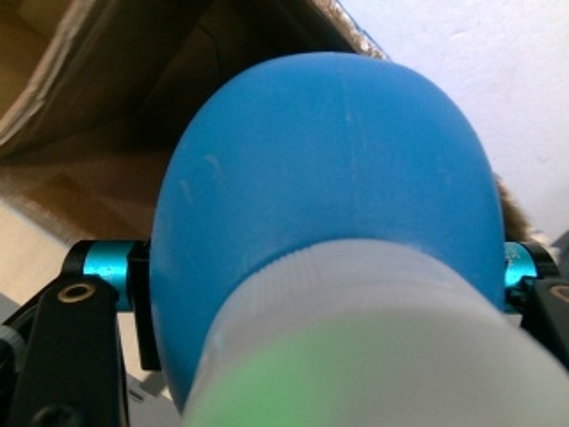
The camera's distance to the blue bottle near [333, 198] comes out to 0.081 m.
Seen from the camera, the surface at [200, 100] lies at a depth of 0.259 m.
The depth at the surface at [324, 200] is 0.080 m.
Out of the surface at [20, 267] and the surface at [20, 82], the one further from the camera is the surface at [20, 267].
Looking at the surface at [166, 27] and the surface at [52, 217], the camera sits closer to the surface at [52, 217].
